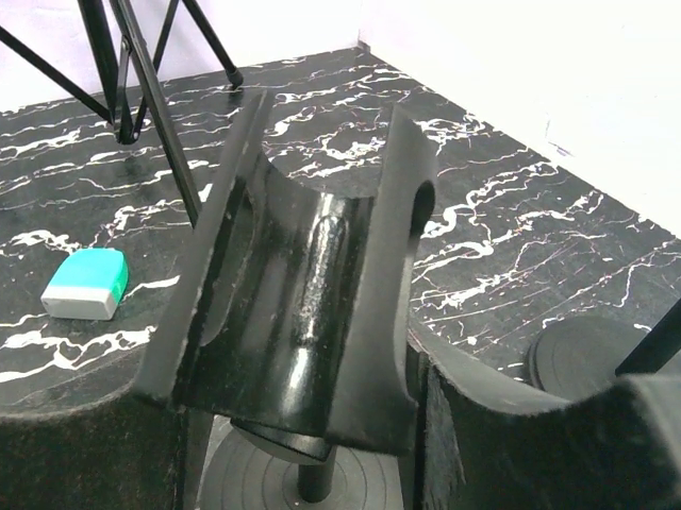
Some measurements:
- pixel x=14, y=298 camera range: 0.315 m.
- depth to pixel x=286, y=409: 0.083 m.
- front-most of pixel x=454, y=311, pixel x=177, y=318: Pixel x=177, y=318.
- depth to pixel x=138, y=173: 0.436 m.
